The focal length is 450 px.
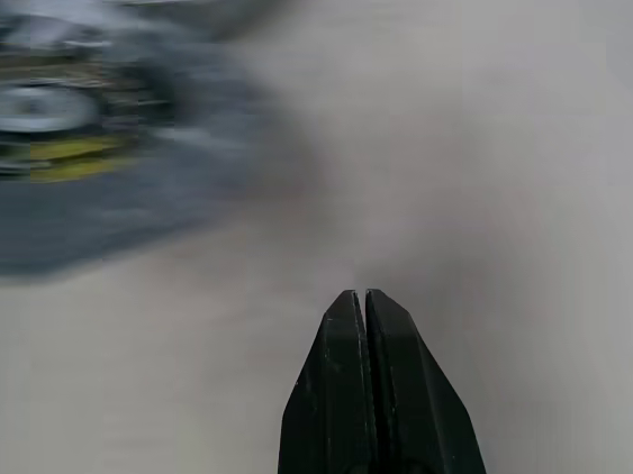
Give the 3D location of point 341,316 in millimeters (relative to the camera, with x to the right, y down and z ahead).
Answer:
(5, 15, 83)

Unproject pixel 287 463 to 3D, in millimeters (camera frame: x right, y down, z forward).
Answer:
(-4, 30, 59)

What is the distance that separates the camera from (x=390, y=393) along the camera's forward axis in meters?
0.068

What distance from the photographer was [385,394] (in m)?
0.069

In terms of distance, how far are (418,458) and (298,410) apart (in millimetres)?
18

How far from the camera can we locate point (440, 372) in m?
0.071

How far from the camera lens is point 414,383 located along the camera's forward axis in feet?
0.223

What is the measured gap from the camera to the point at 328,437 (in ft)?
0.202

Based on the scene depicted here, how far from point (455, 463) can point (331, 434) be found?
0.017 m

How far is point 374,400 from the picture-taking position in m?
0.071

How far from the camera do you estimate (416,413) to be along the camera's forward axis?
0.211 ft

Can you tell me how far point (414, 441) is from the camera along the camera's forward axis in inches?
2.42

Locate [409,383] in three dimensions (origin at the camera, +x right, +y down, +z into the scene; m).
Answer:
(0.014, 0.023, 0.068)

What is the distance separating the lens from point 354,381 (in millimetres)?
69
